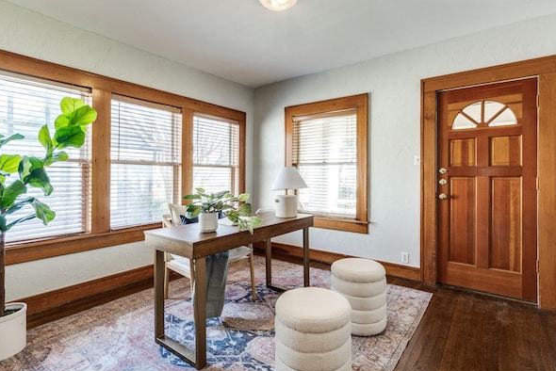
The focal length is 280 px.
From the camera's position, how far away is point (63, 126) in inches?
83.1

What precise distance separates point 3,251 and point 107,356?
101 centimetres

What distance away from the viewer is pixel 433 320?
2.27 m

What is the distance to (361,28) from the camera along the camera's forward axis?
2686 mm

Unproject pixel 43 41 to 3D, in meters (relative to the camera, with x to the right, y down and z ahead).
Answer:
(-2.05, -1.26, 2.53)

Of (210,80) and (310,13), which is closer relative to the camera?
(310,13)

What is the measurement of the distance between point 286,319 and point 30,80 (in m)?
2.88

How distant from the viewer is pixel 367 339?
2.00 meters

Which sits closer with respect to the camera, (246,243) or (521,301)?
(246,243)

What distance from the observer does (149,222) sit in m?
3.34

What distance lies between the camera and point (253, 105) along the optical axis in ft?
15.1

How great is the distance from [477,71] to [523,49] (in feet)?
1.20

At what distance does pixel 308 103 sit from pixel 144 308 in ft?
10.2

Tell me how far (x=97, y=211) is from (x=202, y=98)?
189 cm

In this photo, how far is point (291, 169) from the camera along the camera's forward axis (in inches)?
99.6

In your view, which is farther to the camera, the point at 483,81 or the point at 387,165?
the point at 387,165

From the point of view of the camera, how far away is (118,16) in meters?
2.52

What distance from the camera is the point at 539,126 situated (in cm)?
245

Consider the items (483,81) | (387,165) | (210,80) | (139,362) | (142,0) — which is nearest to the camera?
(139,362)

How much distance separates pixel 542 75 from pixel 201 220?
313 centimetres

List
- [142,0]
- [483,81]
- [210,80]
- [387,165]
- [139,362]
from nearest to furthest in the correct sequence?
[139,362]
[142,0]
[483,81]
[387,165]
[210,80]

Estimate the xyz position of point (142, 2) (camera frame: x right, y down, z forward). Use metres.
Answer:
(-1.09, -1.48, 2.31)

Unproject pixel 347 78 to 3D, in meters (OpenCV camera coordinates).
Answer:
(0.89, -1.37, 3.60)
